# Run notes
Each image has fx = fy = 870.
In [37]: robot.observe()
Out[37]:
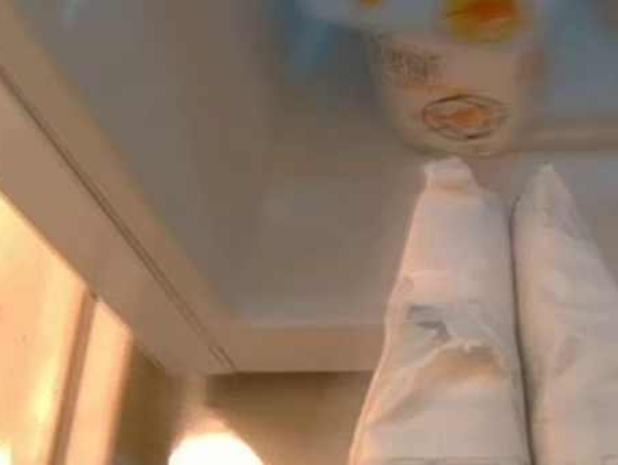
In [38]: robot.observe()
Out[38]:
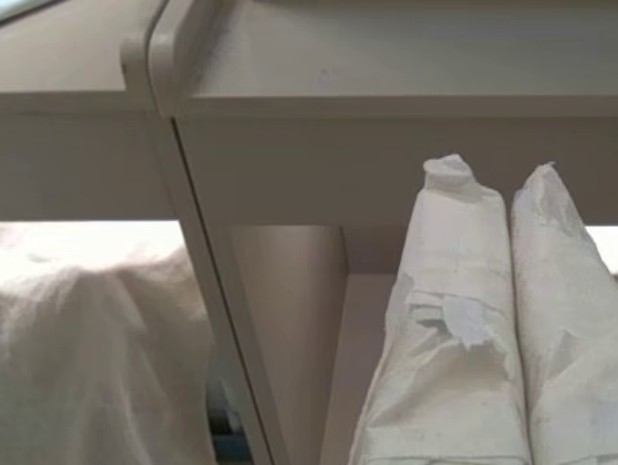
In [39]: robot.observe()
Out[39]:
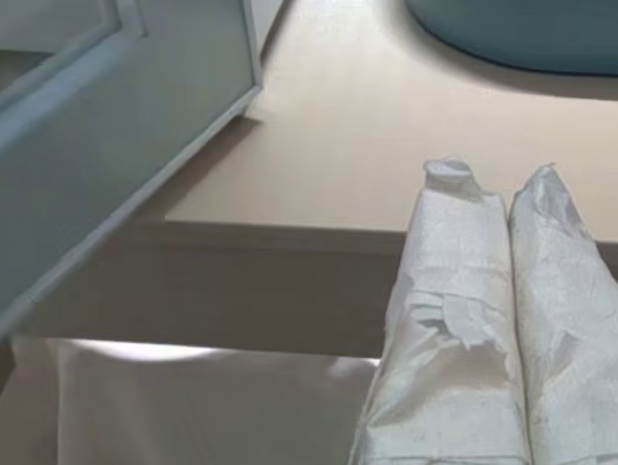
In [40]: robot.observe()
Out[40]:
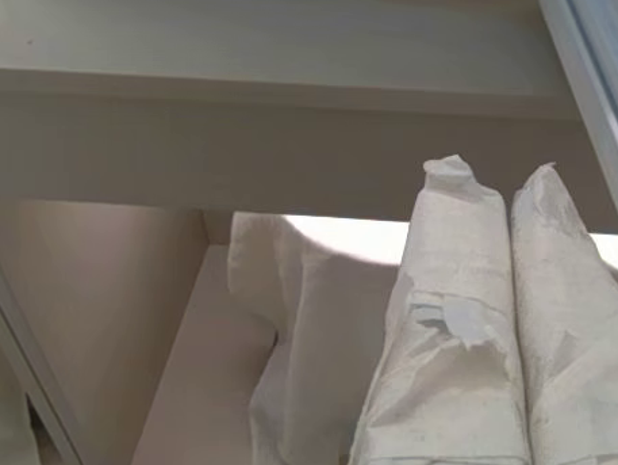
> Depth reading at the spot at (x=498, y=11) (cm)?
About 49.9 cm.
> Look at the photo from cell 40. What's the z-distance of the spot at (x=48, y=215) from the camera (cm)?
About 70.4 cm.
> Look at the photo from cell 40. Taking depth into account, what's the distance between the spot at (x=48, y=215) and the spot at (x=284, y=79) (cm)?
About 30.6 cm.
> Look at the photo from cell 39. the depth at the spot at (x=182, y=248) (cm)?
About 42.8 cm.
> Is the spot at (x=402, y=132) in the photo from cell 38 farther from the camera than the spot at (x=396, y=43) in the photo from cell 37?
Yes.
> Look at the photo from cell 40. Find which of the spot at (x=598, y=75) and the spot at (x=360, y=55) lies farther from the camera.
The spot at (x=360, y=55).
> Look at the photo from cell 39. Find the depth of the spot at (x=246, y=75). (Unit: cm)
About 46.5 cm.
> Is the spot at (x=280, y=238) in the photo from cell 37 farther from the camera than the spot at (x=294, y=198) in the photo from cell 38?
No.
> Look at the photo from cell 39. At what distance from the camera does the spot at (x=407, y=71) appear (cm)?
About 49.1 cm.
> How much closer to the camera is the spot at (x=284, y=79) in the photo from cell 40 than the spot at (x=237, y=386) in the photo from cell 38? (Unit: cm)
24.3 cm.
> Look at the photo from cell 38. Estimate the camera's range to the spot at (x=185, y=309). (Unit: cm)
About 83.5 cm.
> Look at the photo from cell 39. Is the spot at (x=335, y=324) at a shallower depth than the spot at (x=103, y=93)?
No.
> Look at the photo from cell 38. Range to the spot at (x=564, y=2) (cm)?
About 53.6 cm.
